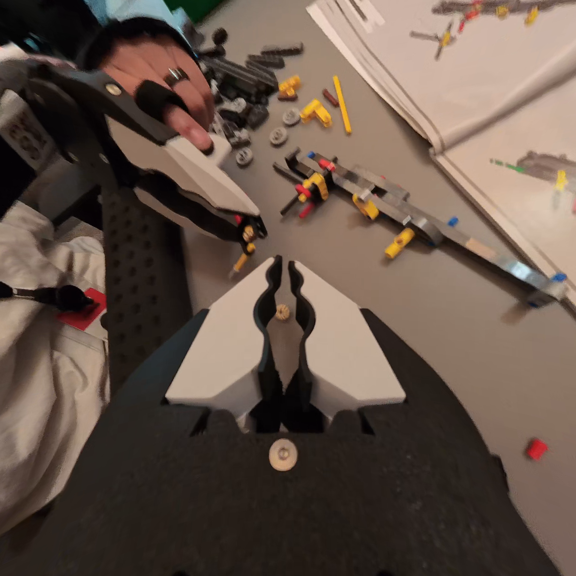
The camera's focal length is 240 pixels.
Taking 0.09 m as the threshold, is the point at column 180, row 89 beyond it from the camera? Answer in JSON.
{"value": true}
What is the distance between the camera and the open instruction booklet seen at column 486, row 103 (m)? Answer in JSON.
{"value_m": 0.169}
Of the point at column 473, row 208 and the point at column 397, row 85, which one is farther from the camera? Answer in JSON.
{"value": "point at column 397, row 85"}
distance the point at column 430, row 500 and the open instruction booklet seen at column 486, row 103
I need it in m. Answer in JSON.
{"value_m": 0.239}
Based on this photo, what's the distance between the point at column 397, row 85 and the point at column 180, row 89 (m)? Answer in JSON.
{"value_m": 0.176}
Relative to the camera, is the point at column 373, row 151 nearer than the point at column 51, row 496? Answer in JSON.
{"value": true}
